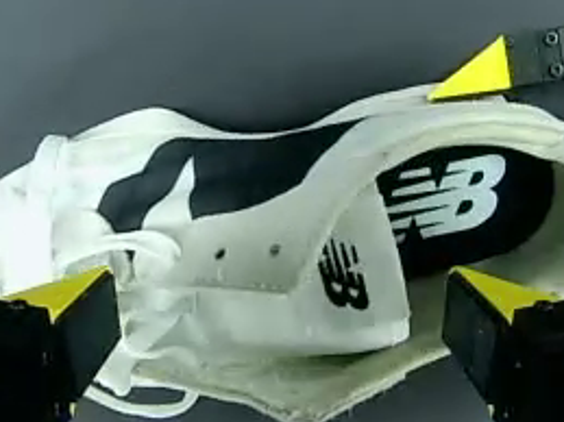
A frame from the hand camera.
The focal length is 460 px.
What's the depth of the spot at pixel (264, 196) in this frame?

Roughly 0.130 metres.

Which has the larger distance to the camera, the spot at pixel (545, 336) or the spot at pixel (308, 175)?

The spot at pixel (308, 175).

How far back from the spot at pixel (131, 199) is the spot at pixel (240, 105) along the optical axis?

Roughly 0.053 metres.

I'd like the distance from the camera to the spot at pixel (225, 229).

Roughly 0.129 metres.

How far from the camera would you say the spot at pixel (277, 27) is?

Roughly 0.199 metres.

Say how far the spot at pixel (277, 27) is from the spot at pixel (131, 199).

Roughly 0.105 metres.

